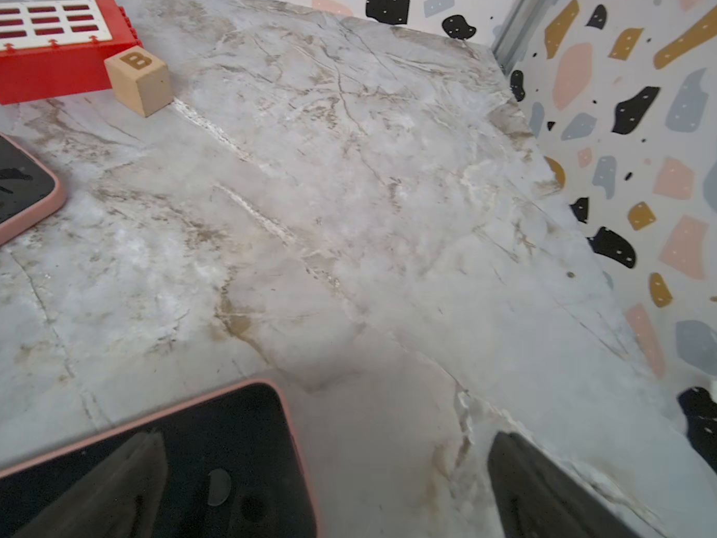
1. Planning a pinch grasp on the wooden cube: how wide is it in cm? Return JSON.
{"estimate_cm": 4.4}
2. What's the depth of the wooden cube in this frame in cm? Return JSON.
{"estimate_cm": 24.0}
